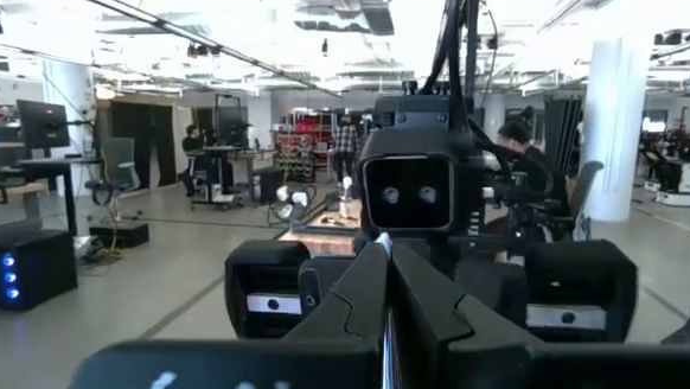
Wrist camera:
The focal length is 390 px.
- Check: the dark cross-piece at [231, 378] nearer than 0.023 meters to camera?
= No
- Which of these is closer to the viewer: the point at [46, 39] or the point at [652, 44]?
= point at [652, 44]
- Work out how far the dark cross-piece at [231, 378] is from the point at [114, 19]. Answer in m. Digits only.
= 5.69
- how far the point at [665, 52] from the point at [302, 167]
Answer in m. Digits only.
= 4.58
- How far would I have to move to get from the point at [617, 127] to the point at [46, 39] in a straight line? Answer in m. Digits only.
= 6.58
